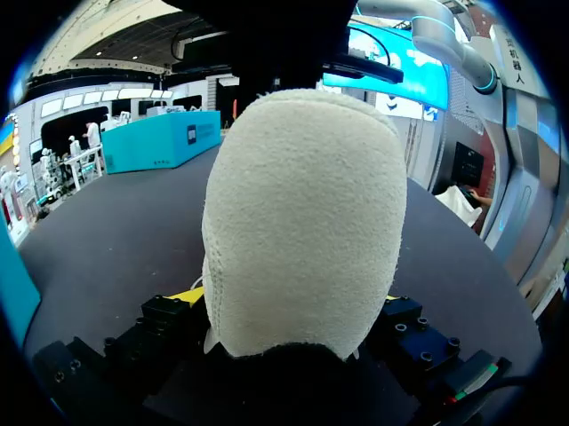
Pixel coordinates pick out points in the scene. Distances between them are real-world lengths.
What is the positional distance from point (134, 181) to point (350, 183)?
458 mm

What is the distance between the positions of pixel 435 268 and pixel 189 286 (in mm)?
244

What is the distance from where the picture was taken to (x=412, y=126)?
270.1 cm

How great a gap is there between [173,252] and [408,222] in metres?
0.31

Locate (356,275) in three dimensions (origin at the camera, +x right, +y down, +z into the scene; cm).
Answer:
(2.0, 1.6, 4.8)

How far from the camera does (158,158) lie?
0.38m

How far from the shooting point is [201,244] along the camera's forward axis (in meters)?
0.17

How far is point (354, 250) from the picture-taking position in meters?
0.05

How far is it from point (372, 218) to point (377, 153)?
0.02 m

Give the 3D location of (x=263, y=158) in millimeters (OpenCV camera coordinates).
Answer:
(-5, -15, 45)

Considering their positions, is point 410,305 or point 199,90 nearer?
point 410,305

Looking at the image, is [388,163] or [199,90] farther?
[199,90]

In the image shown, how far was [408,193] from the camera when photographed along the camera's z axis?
1.135 feet

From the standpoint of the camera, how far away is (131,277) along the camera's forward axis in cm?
12.2

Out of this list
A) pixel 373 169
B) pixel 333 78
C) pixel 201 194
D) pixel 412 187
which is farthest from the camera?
pixel 333 78

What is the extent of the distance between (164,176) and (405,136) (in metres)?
4.10

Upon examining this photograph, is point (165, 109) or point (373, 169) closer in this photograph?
point (373, 169)

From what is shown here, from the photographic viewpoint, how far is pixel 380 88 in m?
1.03

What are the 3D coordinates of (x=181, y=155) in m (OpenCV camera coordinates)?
(-0.260, -0.159, 0.417)

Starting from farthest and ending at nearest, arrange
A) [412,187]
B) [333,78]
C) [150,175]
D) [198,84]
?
[198,84] > [333,78] > [412,187] > [150,175]

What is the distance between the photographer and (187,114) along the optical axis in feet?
1.31

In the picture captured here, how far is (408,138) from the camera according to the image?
9.499ft

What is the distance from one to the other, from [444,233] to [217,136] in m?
0.76
